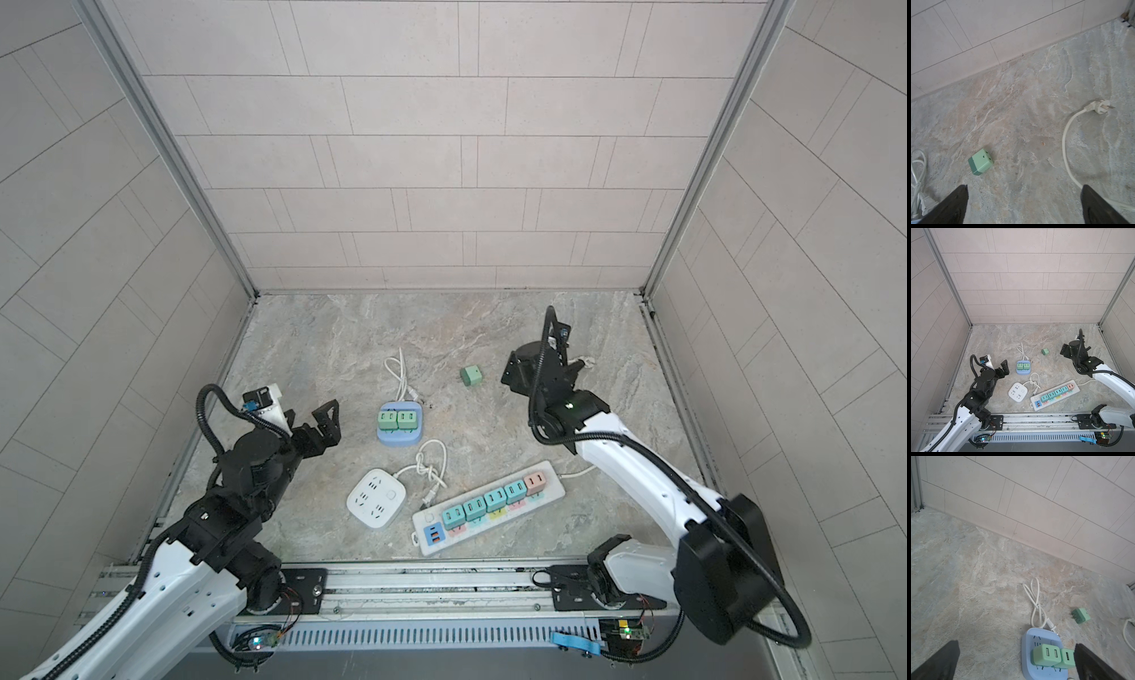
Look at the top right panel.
Input: What is the remaining forward travel for the fingers to reach the white plug located at (1100, 106)?
Output: To be level with the white plug located at (1100, 106), the gripper must still advance 19.3 centimeters.
Input: Is the white plug located at (1100, 106) rightward of where the gripper currently is? True or false?
Output: True
